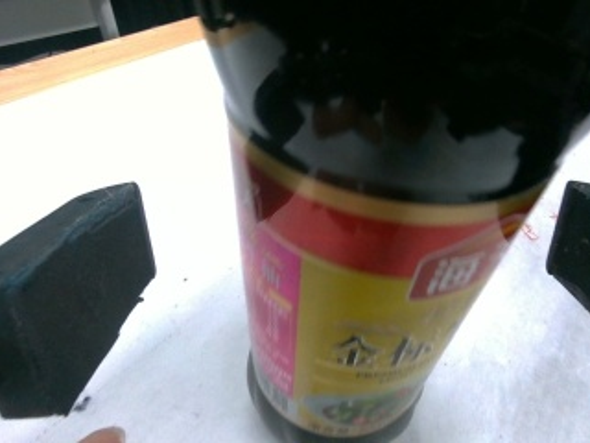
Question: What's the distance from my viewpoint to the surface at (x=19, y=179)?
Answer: Roughly 0.269 meters

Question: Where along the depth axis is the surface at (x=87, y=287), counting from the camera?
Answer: Roughly 0.071 meters

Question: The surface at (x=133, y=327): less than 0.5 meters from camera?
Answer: Yep

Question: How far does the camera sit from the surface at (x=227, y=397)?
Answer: Roughly 0.213 meters

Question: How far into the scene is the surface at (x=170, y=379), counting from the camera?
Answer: Roughly 0.206 meters

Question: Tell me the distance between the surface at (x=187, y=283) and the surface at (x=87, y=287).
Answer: Roughly 0.203 meters

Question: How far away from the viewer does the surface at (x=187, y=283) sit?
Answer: Roughly 0.269 meters

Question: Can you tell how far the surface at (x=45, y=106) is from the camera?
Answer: Roughly 0.366 meters

